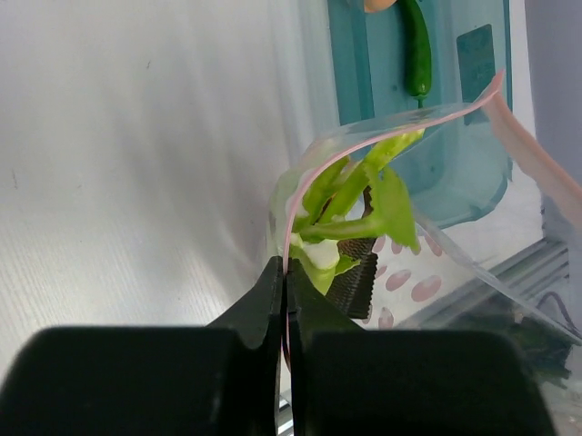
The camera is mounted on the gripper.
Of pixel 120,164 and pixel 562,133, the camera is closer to pixel 120,164.
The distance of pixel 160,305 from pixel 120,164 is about 14 cm.
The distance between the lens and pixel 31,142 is 30 cm.
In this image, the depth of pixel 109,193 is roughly 33 cm.
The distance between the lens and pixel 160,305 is 36 cm.
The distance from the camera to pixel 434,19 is 49 cm.
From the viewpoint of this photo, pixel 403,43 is 47 cm away.
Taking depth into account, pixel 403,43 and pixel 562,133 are 42 cm apart.
